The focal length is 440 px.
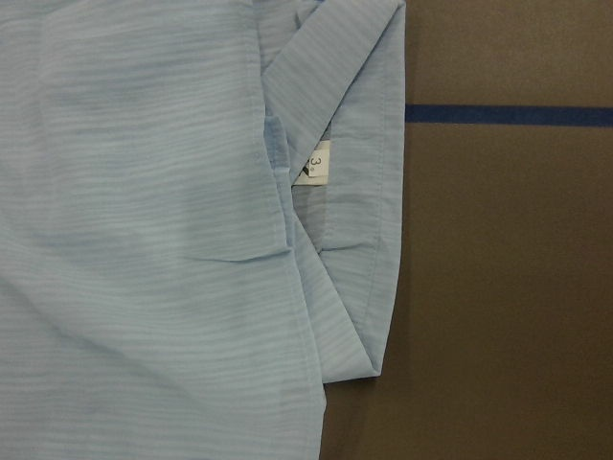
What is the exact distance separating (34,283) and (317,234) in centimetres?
18.9

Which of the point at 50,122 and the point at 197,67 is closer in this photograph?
the point at 197,67

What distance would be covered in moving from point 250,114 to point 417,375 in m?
0.171

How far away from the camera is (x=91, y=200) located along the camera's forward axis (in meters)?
0.281

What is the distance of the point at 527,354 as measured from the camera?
0.219m

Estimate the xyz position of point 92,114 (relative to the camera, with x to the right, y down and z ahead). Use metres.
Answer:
(-0.138, -0.073, 0.283)

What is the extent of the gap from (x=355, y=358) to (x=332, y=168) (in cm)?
10.4

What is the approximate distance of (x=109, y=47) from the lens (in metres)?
0.284

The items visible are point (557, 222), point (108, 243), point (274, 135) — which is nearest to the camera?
point (557, 222)

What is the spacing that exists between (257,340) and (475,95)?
17.8 centimetres

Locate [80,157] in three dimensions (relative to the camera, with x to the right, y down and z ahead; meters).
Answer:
(-0.145, -0.046, 0.284)

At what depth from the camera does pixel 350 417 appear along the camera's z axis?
0.235 meters

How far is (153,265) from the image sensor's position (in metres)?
0.267

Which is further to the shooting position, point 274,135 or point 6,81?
point 6,81

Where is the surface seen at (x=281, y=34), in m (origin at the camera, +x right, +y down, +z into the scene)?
(-0.016, -0.114, 0.262)

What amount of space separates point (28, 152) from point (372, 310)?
247 millimetres

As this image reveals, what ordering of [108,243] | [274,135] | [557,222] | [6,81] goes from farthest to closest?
[6,81] > [108,243] > [274,135] > [557,222]

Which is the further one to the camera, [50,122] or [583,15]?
[50,122]

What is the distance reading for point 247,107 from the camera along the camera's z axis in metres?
0.259

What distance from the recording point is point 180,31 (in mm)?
273

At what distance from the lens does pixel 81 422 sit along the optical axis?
0.884ft

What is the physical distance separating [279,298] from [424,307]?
79 millimetres

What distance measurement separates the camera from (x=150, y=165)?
0.273m
